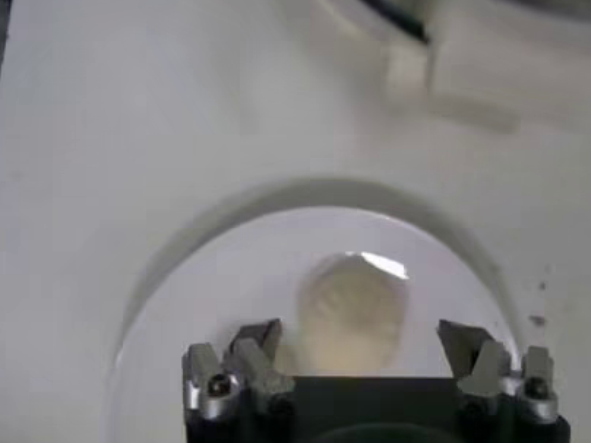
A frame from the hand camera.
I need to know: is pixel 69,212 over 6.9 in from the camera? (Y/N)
Y.
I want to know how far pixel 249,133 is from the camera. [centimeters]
35 cm.
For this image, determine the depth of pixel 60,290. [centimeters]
Pixel 60,290 sits about 34 cm away.
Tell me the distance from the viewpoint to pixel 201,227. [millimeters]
About 347 mm from the camera.
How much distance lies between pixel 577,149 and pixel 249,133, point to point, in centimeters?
~25 cm
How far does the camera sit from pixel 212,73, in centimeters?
Maybe 35 cm.
